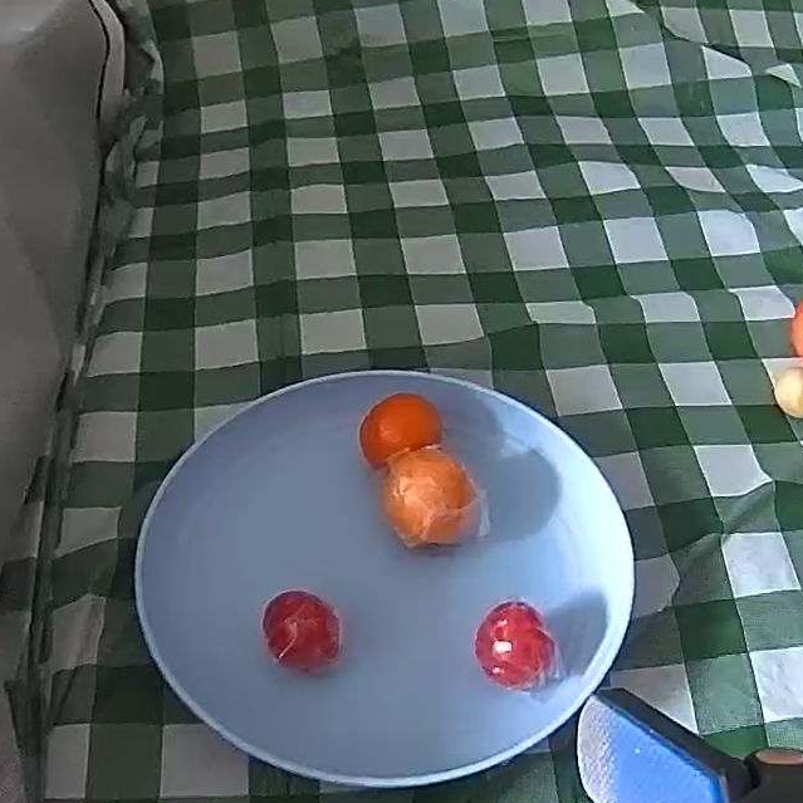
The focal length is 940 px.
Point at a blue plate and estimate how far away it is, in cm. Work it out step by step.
Pixel: (269, 507)
Edge pixels: (136, 579), (632, 579)
Size in pixels = 632 - 136 = 496 px
Real size ~ 19.3 cm
Distance = focal length * real size / size in pixels = 940 * 19.3 / 496 = 36.6 cm
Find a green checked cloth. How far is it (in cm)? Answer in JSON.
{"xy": [583, 1], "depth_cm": 57.1}
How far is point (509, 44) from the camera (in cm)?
59.3
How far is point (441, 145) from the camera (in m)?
0.57
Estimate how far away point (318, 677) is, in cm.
34.6
